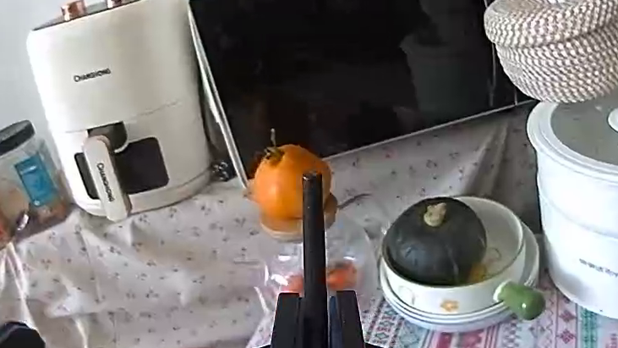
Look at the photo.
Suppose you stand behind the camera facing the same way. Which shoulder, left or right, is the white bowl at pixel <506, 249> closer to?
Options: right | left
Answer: right
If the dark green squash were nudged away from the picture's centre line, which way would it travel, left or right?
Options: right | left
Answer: right
